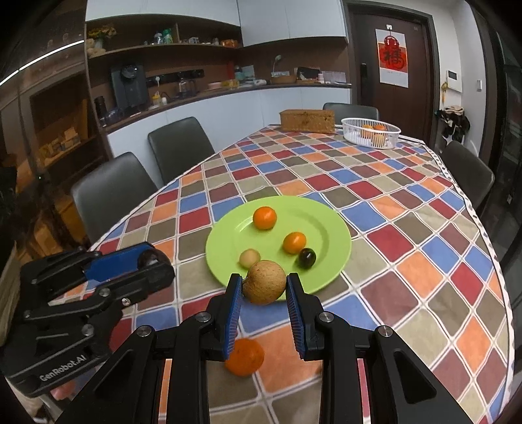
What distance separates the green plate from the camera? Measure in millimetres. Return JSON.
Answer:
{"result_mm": 330}
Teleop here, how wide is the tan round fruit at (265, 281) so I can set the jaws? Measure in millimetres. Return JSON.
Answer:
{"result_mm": 23}
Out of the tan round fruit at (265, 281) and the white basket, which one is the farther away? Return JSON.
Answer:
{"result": "white basket"}
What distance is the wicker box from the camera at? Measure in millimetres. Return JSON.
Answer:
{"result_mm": 831}
